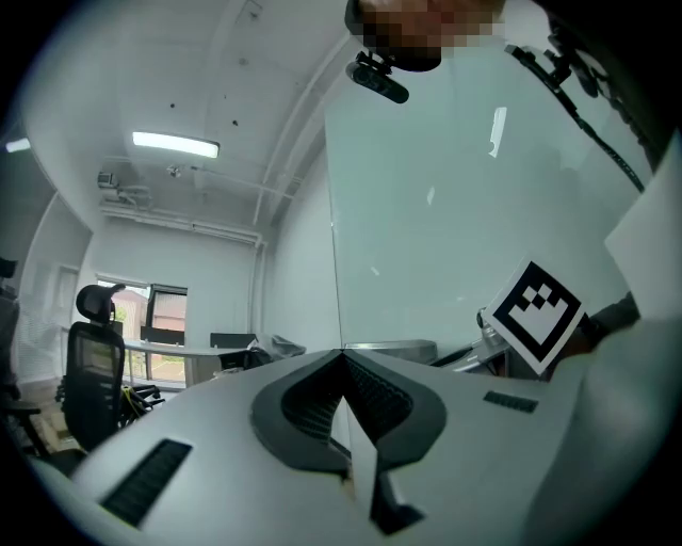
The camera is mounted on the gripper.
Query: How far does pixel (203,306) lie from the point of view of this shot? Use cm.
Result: 224
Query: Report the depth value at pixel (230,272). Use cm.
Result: 268
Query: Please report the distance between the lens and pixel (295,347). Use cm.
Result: 122
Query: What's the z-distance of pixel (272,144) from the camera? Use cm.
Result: 198
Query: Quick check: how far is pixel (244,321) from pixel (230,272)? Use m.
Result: 0.95
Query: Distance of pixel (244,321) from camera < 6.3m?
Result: yes
